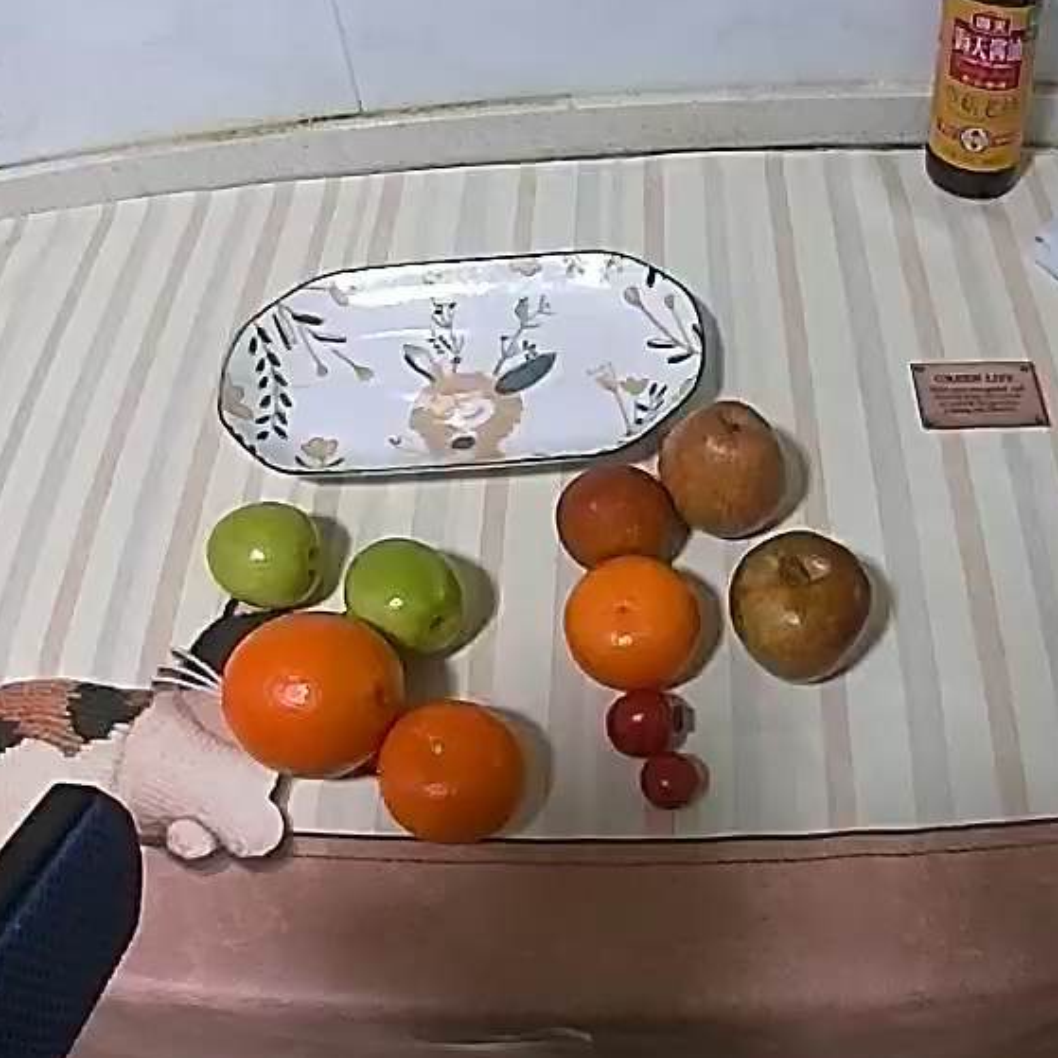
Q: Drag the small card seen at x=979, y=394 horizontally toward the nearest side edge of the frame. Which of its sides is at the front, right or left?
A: right
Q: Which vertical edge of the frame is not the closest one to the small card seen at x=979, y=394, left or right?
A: left
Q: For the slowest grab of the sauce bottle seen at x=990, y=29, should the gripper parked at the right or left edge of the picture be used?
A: left
